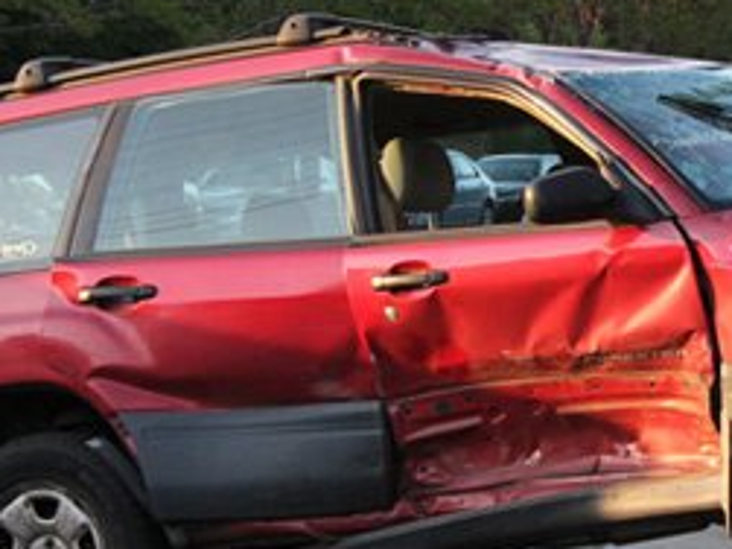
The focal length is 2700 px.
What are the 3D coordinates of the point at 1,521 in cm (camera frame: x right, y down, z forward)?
(-110, 74, 821)

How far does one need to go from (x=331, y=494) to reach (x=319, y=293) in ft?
1.85

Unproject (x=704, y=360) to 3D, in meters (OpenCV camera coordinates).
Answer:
(0.88, 0.22, 7.00)

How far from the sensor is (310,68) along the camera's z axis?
25.7 ft

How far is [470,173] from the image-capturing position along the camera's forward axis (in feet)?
25.2

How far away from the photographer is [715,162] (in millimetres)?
7350

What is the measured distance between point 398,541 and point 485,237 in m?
0.86

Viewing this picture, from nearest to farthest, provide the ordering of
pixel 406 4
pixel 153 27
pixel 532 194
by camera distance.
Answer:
pixel 532 194
pixel 406 4
pixel 153 27

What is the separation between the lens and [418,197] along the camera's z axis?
7.74 m

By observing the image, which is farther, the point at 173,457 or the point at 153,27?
the point at 153,27

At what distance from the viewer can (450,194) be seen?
776 cm

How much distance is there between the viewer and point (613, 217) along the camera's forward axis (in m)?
7.17

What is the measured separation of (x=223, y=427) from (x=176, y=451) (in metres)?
0.17

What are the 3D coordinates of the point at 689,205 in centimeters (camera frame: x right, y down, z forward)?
(86, -18, 712)

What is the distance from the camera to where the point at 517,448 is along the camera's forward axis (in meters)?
7.32

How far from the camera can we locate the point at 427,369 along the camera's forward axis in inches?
293

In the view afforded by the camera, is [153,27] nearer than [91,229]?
No

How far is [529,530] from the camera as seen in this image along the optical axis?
7141 millimetres

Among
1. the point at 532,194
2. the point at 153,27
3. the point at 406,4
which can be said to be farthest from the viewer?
the point at 153,27

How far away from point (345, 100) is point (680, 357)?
1.35 metres

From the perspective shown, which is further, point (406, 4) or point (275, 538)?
point (406, 4)

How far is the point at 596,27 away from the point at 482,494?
136 ft

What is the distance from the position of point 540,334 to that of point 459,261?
325mm
